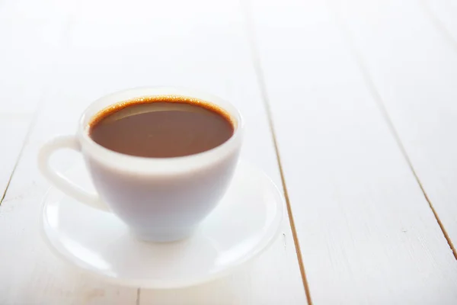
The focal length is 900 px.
Question: What distance is there between the white ceramic mug at [149, 179] and the surface at [323, 197]?
Answer: ~0.142 metres

Question: Say the depth of the white ceramic mug at [149, 179].
Answer: ~0.439 metres

Question: How far away from the viewer does the cup rim at [159, 162] sit?
Answer: ~0.436 metres

Question: For this image, determine the depth of the white saucer at [166, 260].
Answer: ~0.458 metres

Question: What's the range from the camera to the cup handle at [62, 178]?
Answer: ~0.477 metres

Question: Estimate depth: the surface at [213, 245].
Answer: ~0.468 metres

Question: what is distance of the surface at [225, 248] to the camera
Answer: ~0.465 metres

Question: does the surface at [323, 197] exceed 0.8 metres in distance from the camera
(yes/no)
Answer: no

